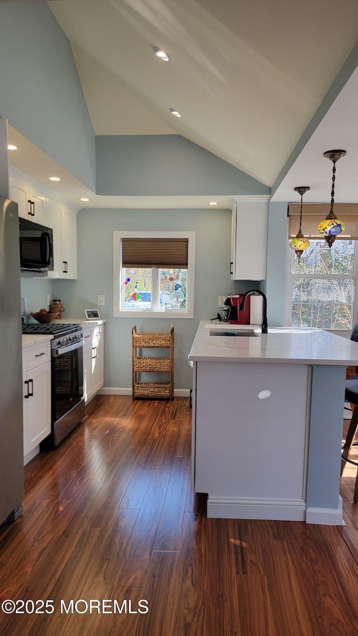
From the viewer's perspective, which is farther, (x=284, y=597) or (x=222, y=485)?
(x=222, y=485)

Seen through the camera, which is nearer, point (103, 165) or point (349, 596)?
point (349, 596)

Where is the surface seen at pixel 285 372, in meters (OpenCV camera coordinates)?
(0.58, 0.30, 2.07)

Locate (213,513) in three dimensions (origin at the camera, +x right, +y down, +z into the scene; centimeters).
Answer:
(19, 109, 212)

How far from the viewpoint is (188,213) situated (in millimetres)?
4379

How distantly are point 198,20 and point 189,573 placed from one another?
8.29 feet

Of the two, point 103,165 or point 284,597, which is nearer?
point 284,597

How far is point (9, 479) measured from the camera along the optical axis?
196 cm

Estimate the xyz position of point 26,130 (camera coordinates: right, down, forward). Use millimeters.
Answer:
(-932, -1149, 2326)

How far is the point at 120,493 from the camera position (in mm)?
2342

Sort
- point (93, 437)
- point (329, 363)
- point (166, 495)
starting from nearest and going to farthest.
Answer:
1. point (329, 363)
2. point (166, 495)
3. point (93, 437)

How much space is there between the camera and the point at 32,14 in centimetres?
236

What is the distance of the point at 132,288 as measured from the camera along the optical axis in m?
4.58

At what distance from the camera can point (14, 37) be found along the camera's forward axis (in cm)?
219

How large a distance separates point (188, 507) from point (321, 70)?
2.34 meters

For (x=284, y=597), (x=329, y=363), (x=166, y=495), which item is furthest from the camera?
(x=166, y=495)

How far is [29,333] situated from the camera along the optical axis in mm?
2965

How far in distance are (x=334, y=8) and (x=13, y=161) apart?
7.46ft

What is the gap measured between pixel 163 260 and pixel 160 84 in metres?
2.01

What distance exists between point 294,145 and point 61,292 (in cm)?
305

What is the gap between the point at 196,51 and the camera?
6.68 ft

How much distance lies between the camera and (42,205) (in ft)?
11.4

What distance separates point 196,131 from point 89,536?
310 cm
